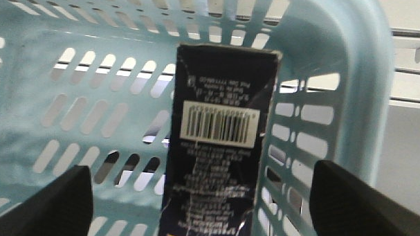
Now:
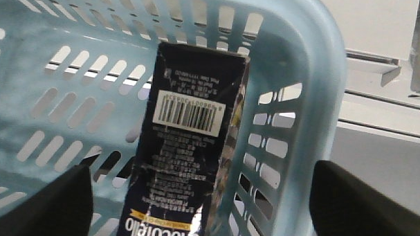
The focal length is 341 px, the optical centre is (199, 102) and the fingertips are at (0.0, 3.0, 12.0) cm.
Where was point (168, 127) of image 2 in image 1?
[198, 143]
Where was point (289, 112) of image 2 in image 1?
[325, 106]
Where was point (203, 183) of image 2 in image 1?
[242, 200]
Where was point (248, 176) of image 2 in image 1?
[277, 172]
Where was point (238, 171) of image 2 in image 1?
[264, 165]
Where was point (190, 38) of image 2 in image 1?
[203, 29]
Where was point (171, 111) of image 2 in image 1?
[200, 124]
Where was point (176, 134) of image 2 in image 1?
[209, 150]
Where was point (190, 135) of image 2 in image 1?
[224, 149]
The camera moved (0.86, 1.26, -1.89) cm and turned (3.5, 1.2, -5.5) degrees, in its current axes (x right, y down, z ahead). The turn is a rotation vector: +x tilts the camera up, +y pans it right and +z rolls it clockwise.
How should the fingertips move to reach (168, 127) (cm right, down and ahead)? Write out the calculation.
Match in image 1: (198, 143)
Lens distortion: small
Without the rotation = (198, 143) rotated by (-3.5, -1.2, 5.5) degrees = (186, 164)
Parallax in y = 164 − 127 = 37 px
Pixels from centre = 164 − 102 = 62 px
Depth = (focal length × move down − pixels from centre × move ahead) / parallax = (341 × 1.26 − 62 × (-1.89)) / 37 = (429.66 − (-117.18)) / 37 = 546.84 / 37 = 14.8 cm
Right of the camera = (x − centre x) × depth / focal length = (168 − 199) × 14.8 / 341 = -1.3 cm
Down from the camera = (y − centre y) × depth / focal length = (127 − 102) × 14.8 / 341 = 1.1 cm
From the fingertips = (right, down, depth) − fingertips = (-1.3, 1.1, 14.8) − (0.0, 3.0, 12.0) = (-1.3, -1.9, 2.8) cm
Would the fingertips close on that exact spot? no
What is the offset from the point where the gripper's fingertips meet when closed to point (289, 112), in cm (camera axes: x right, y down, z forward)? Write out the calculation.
Match in image 1: (325, 106)
Lens distortion: small
Without the rotation = (325, 106) rotated by (-3.5, -1.2, 5.5) degrees = (315, 138)
Parallax in x = 315 − 289 = 26 px
Pixels from centre = 315 − 199 = 116 px
Depth = (focal length × move right − pixels from centre × move ahead) / parallax = (341 × 0.86 − 116 × (-1.89)) / 26 = (293.26 − (-219.24)) / 26 = 512.5 / 26 = 19.7 cm
Right of the camera = (x − centre x) × depth / focal length = (289 − 199) × 19.7 / 341 = 5.2 cm
Down from the camera = (y − centre y) × depth / focal length = (112 − 102) × 19.7 / 341 = 0.6 cm
From the fingertips = (right, down, depth) − fingertips = (5.2, 0.6, 19.7) − (0.0, 3.0, 12.0) = (5.2, -2.4, 7.7) cm
Would the fingertips close on that exact spot? no
